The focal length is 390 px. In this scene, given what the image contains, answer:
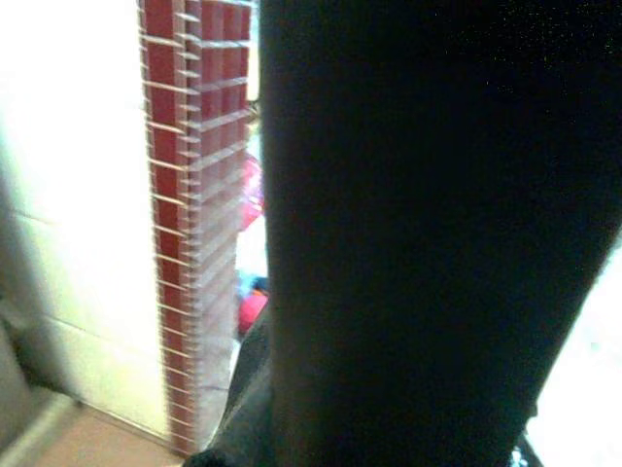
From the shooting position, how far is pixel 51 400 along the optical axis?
80.9 centimetres

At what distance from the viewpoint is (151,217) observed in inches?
20.58

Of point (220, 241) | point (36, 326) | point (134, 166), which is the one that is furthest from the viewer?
point (36, 326)

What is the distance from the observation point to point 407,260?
0.06 metres

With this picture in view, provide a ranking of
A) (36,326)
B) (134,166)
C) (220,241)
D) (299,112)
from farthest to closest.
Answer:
1. (36,326)
2. (220,241)
3. (134,166)
4. (299,112)

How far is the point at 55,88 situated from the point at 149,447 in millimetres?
694

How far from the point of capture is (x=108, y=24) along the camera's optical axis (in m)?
0.43

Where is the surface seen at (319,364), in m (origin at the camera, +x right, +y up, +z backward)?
(0.001, -0.025, -0.074)

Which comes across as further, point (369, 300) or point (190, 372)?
point (190, 372)

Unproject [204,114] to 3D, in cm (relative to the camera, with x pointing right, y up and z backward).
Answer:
(-13.1, 14.0, -48.1)

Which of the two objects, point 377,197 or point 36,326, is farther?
point 36,326

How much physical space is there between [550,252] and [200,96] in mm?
462

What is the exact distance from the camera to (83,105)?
48.9 centimetres

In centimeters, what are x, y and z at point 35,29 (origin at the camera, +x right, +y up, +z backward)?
(-32.6, 23.6, -46.7)

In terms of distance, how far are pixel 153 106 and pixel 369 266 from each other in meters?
0.45

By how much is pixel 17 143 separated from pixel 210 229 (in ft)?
0.97

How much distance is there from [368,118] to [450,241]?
0.02 m

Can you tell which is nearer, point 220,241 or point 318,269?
point 318,269

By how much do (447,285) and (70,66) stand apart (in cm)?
55.0

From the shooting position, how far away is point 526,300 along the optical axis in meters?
0.06

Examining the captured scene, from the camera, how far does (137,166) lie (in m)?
0.50

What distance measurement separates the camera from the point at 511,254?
0.06 metres

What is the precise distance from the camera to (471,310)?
6.5 centimetres
